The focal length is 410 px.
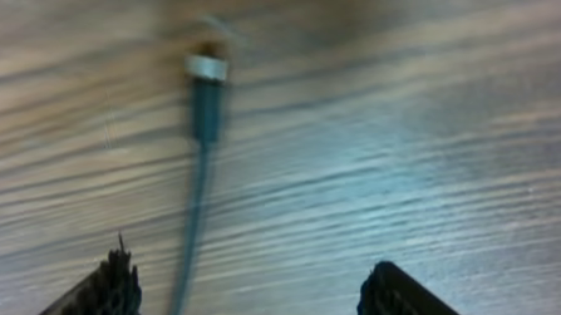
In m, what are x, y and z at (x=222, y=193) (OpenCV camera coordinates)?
(-0.021, 0.013, 0.149)

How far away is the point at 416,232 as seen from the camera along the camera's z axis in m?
0.154

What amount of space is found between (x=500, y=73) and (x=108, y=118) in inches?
4.91

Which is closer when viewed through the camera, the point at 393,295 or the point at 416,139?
the point at 393,295

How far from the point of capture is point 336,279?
168 millimetres

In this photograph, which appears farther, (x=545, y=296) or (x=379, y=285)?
(x=545, y=296)

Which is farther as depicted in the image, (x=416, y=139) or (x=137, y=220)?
(x=137, y=220)

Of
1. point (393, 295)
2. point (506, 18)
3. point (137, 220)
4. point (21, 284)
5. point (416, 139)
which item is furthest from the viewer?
point (21, 284)

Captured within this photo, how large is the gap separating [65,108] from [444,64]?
12.2cm

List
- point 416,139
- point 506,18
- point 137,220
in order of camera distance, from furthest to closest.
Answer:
point 137,220 > point 416,139 > point 506,18

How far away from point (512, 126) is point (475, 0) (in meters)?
0.043

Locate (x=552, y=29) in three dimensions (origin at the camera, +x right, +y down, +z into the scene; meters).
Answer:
(0.077, -0.036, 0.116)

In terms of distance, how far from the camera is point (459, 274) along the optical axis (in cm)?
16.4

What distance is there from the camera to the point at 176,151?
14.0cm

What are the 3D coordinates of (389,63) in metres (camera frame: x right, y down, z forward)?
(0.033, -0.028, 0.122)

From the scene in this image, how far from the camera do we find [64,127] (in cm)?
13.7

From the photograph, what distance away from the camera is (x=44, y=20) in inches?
4.65

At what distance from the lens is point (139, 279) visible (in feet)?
0.566

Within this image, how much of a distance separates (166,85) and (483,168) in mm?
109

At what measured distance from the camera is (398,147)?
0.137 metres

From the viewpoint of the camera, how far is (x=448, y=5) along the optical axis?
4.46 inches

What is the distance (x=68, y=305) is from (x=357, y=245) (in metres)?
0.111

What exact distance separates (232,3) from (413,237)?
106mm
